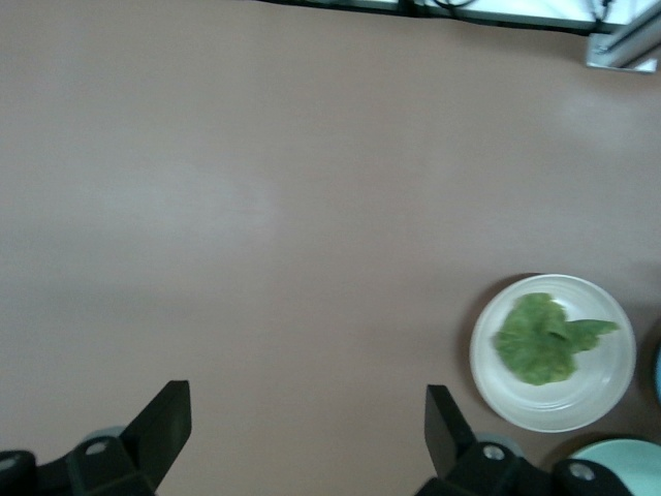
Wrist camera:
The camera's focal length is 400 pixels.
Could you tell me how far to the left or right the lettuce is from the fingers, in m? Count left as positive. -0.269
